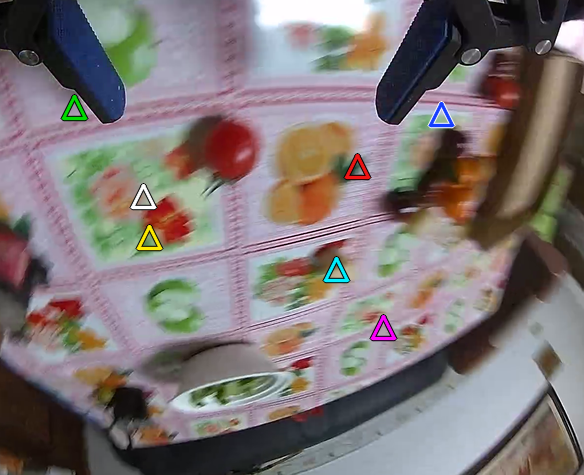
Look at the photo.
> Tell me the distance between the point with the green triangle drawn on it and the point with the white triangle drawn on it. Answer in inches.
About 2.9 inches.
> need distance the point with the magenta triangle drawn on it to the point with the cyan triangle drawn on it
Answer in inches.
About 10.4 inches.
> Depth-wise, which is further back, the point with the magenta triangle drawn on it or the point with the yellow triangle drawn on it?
The point with the magenta triangle drawn on it.
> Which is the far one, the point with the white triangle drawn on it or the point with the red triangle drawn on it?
The point with the red triangle drawn on it.
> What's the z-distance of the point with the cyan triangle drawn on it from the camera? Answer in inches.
About 10.7 inches.
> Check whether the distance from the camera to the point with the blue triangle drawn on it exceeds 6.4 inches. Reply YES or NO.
YES.
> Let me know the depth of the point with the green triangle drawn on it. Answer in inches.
About 4.6 inches.
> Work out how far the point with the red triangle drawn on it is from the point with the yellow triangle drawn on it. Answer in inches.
About 6.4 inches.
